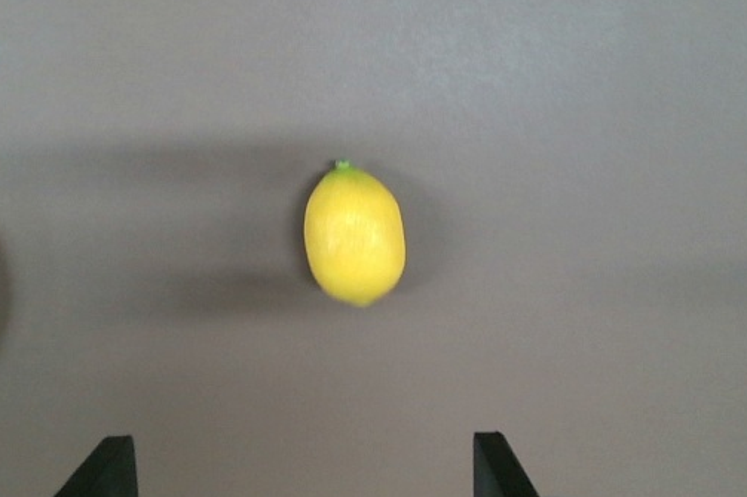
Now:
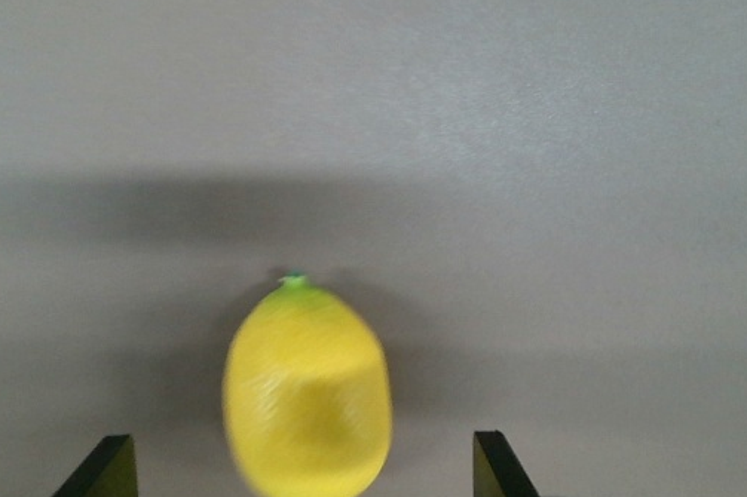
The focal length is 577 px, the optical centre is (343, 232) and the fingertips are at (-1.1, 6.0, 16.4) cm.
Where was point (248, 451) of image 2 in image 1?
[319, 262]
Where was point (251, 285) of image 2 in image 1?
[315, 172]
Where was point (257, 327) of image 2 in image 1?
[322, 190]
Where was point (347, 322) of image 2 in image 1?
[377, 188]
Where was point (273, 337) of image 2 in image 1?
[332, 196]
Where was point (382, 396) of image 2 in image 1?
[399, 233]
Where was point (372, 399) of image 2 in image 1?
[393, 232]
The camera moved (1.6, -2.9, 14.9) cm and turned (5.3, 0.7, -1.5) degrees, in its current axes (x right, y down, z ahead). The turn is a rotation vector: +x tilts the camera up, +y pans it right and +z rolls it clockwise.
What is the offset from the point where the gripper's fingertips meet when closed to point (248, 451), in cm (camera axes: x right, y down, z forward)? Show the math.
Same point in image 1: (319, 262)
Lens distortion: small
Corrected for the turn = (319, 262) rotated by (-5.3, -0.7, 1.5) degrees = (310, 315)
Shift in y = 315 - 451 = -136 px
Pixels from centre = 315 - 232 = 83 px
Depth = (focal length * move down - pixels from centre * move ahead) / shift = (577 * (-2.9) - 83 * 14.9) / (-136) = (-1673.3 - 1236.7) / (-136) = -2910 / (-136) = 21.4 cm
Right of the camera = (x - centre x) * depth / focal length = (248 - 343) * 21.4 / 577 = -3.5 cm
Down from the camera = (y - centre y) * depth / focal length = (451 - 232) * 21.4 / 577 = 8.1 cm
From the fingertips = (right, down, depth) - fingertips = (-3.5, 8.1, 21.4) - (-1.1, 6.0, 16.4) = (-2.4, 2.1, 5.0) cm
If I closed now, would that point be between the fingertips? no
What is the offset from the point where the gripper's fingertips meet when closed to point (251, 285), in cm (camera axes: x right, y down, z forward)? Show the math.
Same point in image 1: (315, 172)
Lens distortion: small
Corrected for the turn = (315, 172) rotated by (-5.3, -0.7, 1.5) degrees = (309, 225)
Shift in y = 225 - 285 = -60 px
Pixels from centre = 225 - 232 = -7 px
Depth = (focal length * move down - pixels from centre * move ahead) / shift = (577 * (-2.9) - (-7) * 14.9) / (-60) = (-1673.3 - (-104.3)) / (-60) = -1569 / (-60) = 26.1 cm
Right of the camera = (x - centre x) * depth / focal length = (251 - 343) * 26.1 / 577 = -4.2 cm
Down from the camera = (y - centre y) * depth / focal length = (285 - 232) * 26.1 / 577 = 2.4 cm
From the fingertips = (right, down, depth) - fingertips = (-4.2, 2.4, 26.1) - (-1.1, 6.0, 16.4) = (-3.1, -3.6, 9.7) cm
If I closed now, would that point be between the fingertips? no
